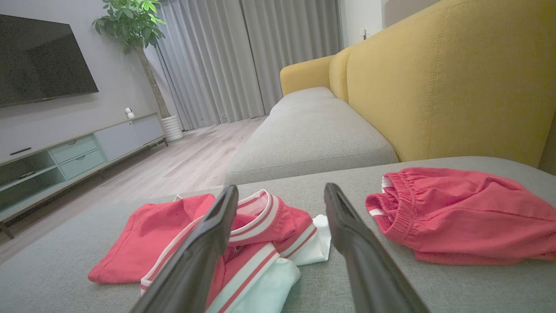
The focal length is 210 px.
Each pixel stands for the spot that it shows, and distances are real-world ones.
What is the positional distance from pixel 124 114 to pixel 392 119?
3.345 m

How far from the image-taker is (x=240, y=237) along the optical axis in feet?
0.670

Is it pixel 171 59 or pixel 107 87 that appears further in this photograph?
pixel 171 59

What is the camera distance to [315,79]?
266.4 centimetres

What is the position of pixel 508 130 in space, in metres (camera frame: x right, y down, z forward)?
(0.527, -0.099, 0.467)

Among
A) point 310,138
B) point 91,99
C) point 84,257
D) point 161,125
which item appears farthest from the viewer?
point 161,125

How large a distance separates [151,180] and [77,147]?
31.32 inches

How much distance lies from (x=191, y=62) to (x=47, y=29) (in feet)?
6.298

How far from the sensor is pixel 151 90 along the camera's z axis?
3396 mm

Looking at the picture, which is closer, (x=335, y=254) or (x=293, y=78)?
(x=335, y=254)

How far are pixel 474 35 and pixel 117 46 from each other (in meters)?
3.816

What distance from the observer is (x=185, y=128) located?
415.8cm

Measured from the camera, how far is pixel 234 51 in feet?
11.439

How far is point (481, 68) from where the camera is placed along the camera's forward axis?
426mm

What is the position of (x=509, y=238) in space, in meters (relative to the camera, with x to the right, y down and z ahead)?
(0.213, 0.060, 0.186)

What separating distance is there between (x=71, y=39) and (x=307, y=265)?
3316 millimetres

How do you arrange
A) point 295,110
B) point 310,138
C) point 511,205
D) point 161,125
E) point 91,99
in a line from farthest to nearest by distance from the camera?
point 161,125 > point 91,99 > point 295,110 > point 310,138 > point 511,205

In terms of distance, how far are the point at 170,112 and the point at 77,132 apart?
1576 mm

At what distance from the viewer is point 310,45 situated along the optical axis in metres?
3.343

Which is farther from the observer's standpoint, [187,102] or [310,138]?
[187,102]

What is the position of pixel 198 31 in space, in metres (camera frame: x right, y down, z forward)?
(-1.291, -2.300, 3.388)

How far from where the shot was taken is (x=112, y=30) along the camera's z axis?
265.3 centimetres

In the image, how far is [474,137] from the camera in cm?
48.3
